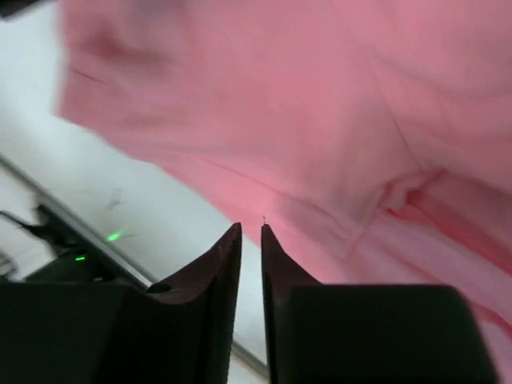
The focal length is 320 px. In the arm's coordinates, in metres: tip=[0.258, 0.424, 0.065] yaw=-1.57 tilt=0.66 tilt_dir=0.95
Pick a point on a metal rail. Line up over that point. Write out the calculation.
Metal rail: pixel (72, 216)
Spot straight below the gripper: (292, 193)
Offset right in the image ≈ -0.278 m
Offset up in the image ≈ -0.114 m
Image right, in the arm's axes = (cos(yaw), sin(yaw)) = (cos(-1.57), sin(-1.57)) = (0.001, -1.000)
Image up, in the arm's axes = (-sin(yaw), cos(yaw)) = (1.000, 0.001)
Move = offset right · image right + offset up · image up = -0.278 · (0.001, -1.000) + (-0.114) · (1.000, 0.001) = (-0.114, 0.278) m
Target = tip + move = (0.258, 0.424) + (-0.114, 0.278) = (0.144, 0.702) m
Distance to move = √((-0.114)² + 0.278²) = 0.300 m
Lined up already (within 0.02 m)? 0.300 ≥ 0.02, so no
